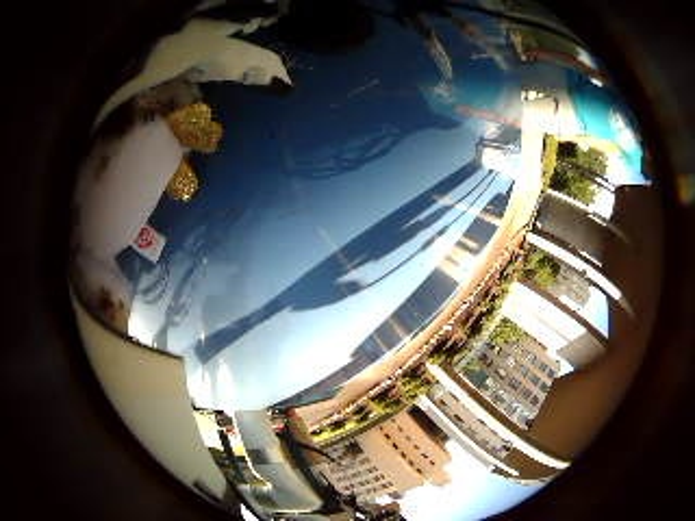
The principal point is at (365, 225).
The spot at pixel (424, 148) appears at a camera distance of 13.5 cm.
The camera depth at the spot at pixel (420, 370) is 426.9 cm.
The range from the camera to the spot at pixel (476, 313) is 451.2 cm.
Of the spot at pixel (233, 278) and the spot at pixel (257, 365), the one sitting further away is the spot at pixel (257, 365).
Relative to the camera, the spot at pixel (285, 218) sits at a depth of 10.0 cm.
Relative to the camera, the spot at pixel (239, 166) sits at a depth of 7.3 cm.
